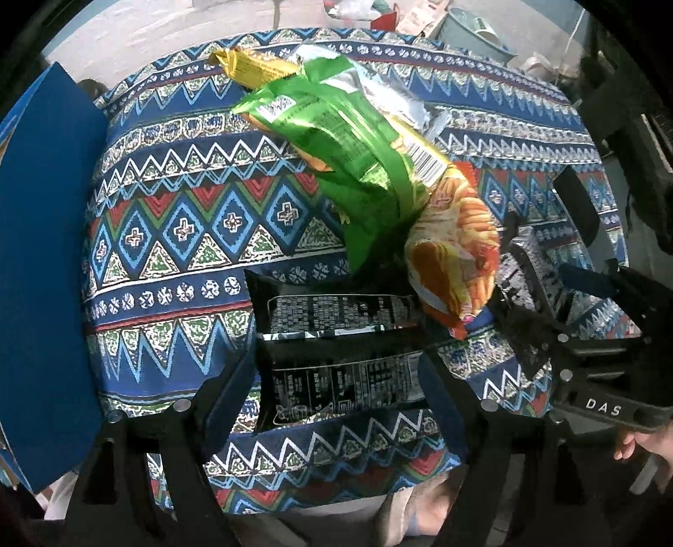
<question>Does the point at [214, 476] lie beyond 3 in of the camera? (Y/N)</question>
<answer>Y</answer>
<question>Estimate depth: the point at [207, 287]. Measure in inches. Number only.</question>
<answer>5.6</answer>
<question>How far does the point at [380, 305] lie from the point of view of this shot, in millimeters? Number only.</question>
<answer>134</answer>
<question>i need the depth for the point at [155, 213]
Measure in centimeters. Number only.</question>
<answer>13.6</answer>
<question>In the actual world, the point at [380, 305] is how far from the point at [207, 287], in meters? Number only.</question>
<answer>0.102</answer>
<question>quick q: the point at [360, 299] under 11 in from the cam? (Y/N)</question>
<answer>Y</answer>
